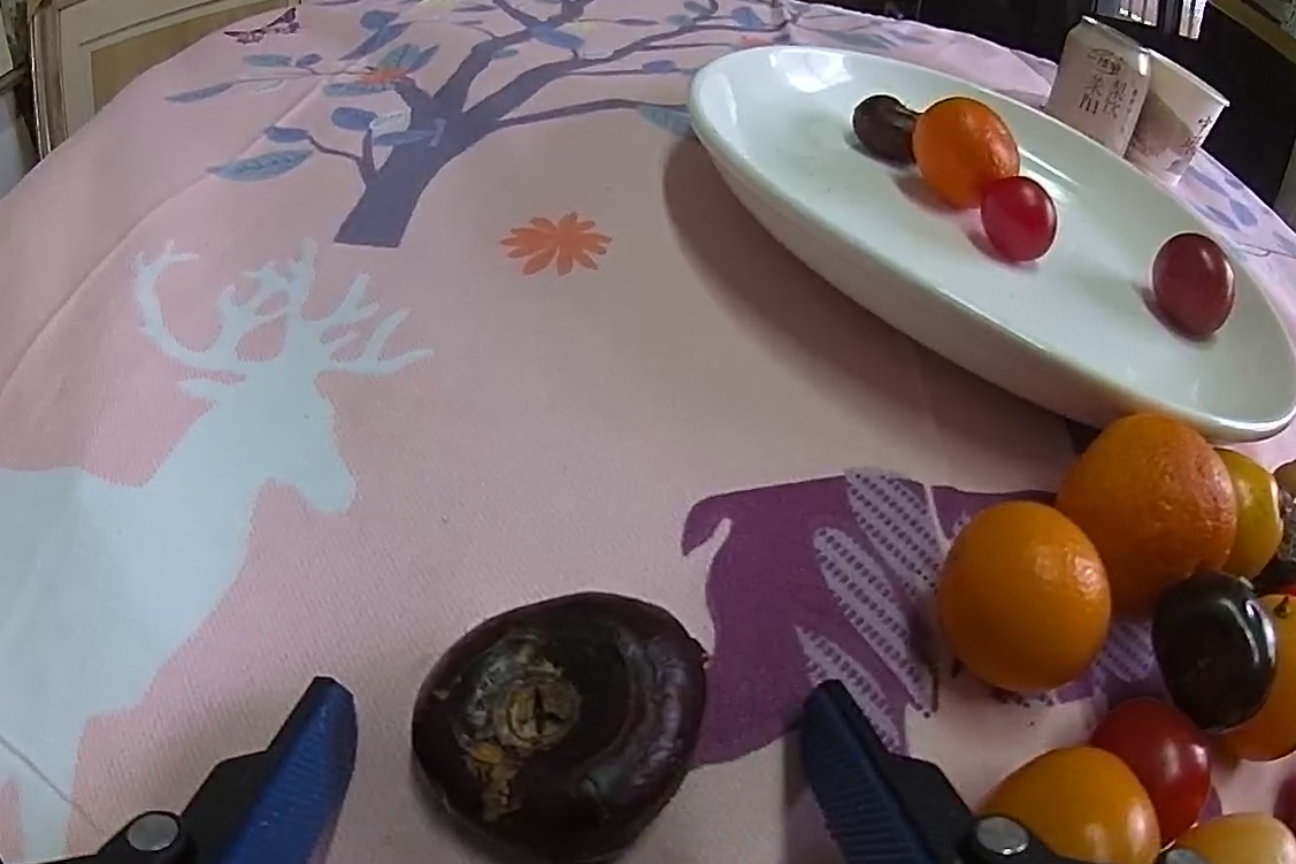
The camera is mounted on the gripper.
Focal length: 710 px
width of the dark purple wrinkled fruit located at (x=558, y=721)? 4 centimetres.
how far between the dark purple wrinkled fruit located at (x=558, y=721) and the small red tomato located at (x=1018, y=207) 22 centimetres.
